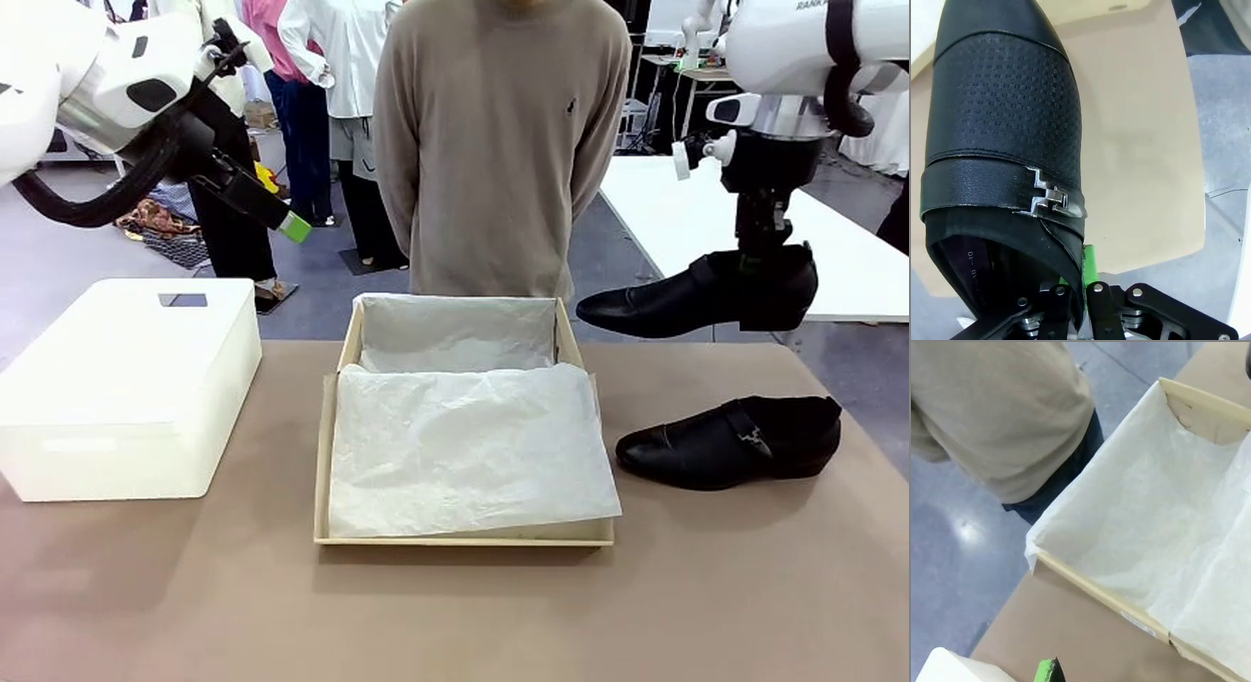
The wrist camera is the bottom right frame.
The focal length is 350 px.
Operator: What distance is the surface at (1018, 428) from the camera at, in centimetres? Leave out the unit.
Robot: 60.1
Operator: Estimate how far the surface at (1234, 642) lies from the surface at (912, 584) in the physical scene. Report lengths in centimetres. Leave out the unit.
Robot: 196.5
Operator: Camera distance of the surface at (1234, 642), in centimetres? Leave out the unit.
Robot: 35.1
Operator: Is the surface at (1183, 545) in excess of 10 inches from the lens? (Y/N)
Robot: Y.
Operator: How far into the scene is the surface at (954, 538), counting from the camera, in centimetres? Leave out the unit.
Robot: 192.7
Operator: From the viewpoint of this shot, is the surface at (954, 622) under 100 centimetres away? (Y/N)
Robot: N.
